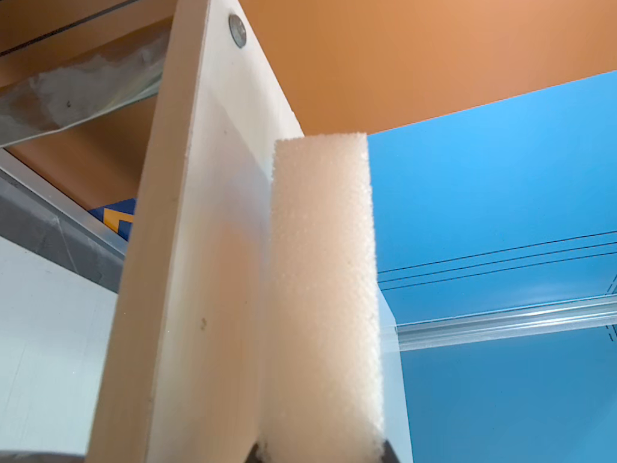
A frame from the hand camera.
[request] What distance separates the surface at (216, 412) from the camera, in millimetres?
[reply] 111 millimetres.
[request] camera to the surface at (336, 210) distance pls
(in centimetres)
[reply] 10.9 centimetres.
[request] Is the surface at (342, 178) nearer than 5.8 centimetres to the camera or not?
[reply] No.
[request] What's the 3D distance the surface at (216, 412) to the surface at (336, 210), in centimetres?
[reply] 6.1 centimetres.
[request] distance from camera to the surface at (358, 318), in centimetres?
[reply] 9.5 centimetres.
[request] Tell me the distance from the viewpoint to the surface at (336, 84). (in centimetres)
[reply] 39.6 centimetres.
